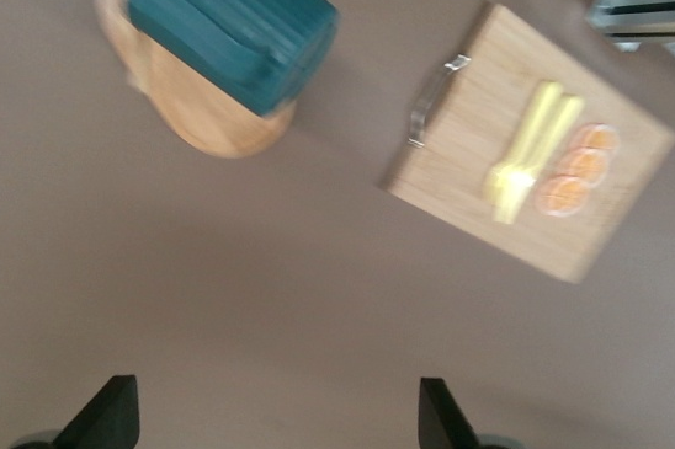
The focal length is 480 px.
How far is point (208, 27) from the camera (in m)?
0.232
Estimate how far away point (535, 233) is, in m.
0.636
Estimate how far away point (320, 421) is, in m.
0.682
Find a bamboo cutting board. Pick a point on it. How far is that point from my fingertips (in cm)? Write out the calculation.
Where the fingertips would meet: pixel (278, 405), depth ≈ 16.4 cm
Bamboo cutting board: pixel (440, 177), depth ≈ 57.3 cm
Ahead = object depth - fingertip depth = 57.3 - 16.4 = 40.9 cm
Right of the fingertips ≈ 16.9 cm
Down from the fingertips ≈ -12.0 cm
Distance = √(ahead² + right² + down²) = √(40.9² + 16.9² + (-12.0)²) = 45.9 cm
